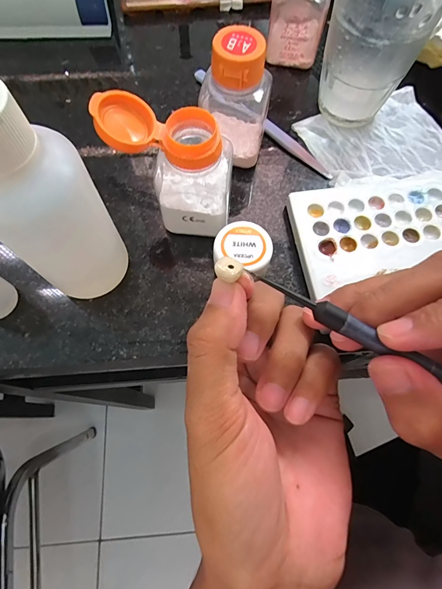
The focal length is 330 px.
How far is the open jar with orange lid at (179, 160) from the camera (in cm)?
18.0
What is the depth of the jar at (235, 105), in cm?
20.5
